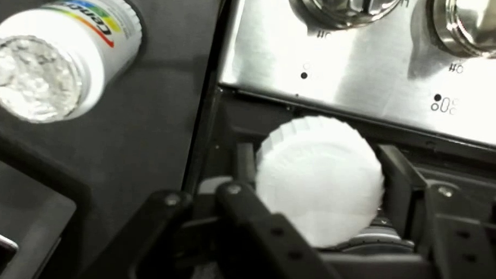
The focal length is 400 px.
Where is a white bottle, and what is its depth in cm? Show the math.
Pixel: (65, 55)
Opposite edges: (46, 3), (82, 115)
Apparent span = sqrt((82 - 46)^2 + (115 - 3)^2) = 118 px
Physical span: about 5.4 cm
Distance = focal length * physical span / apparent span = 400 * 5.4 / 118 = 18.3 cm
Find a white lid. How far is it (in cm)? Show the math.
Pixel: (322, 190)
Opposite edges: (269, 134), (372, 220)
Apparent span = sqrt((372 - 269)^2 + (220 - 134)^2) = 134 px
Physical span: about 5.3 cm
Distance = focal length * physical span / apparent span = 400 * 5.3 / 134 = 15.8 cm
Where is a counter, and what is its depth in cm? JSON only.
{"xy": [155, 117], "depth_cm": 29.3}
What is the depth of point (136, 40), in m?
0.250
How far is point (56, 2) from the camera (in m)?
0.200
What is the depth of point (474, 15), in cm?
18.1
